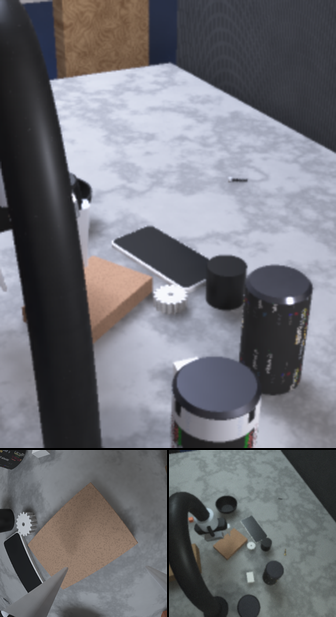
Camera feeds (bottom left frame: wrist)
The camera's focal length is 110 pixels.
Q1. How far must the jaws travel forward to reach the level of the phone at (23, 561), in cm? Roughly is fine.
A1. Still 5 cm.

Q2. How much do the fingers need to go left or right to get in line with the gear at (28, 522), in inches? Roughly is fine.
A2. Roughly 5 in left.

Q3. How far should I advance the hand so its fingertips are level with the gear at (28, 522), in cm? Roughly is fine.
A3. Still 4 cm.

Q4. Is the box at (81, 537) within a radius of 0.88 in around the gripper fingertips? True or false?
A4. false

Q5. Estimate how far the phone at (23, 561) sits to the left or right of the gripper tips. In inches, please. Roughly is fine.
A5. It's 6 in left.

